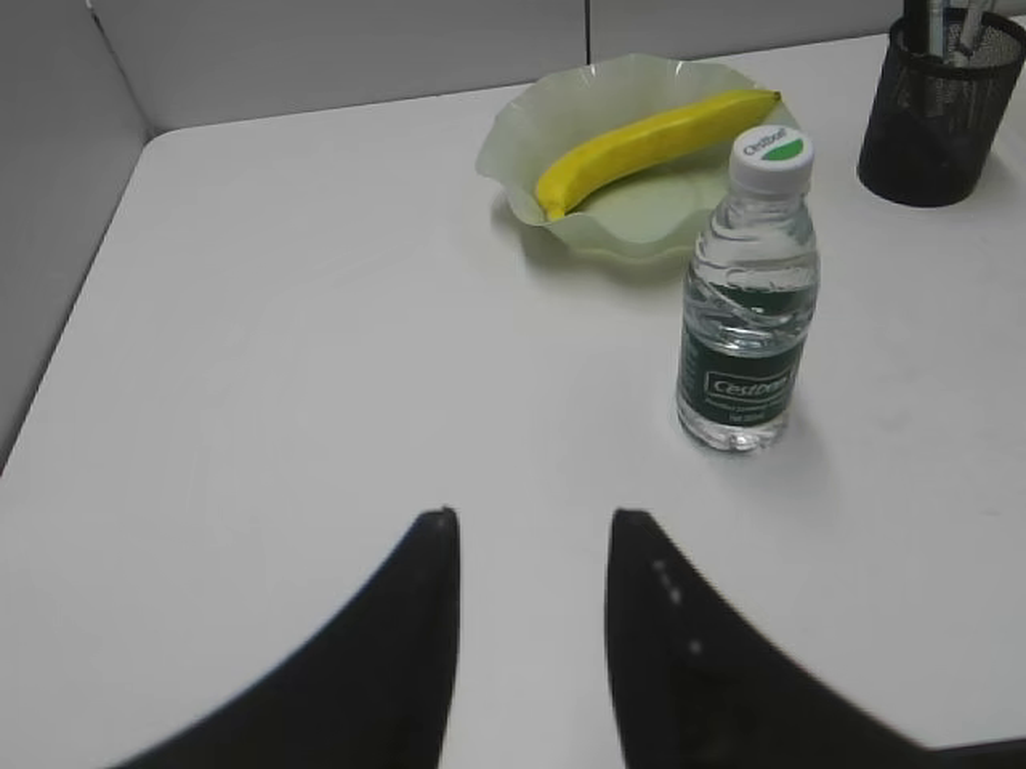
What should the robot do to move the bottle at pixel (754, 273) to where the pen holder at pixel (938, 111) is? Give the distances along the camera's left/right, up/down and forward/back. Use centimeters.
right by 16.0, up by 11.5, forward by 15.9
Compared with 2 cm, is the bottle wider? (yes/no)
Yes
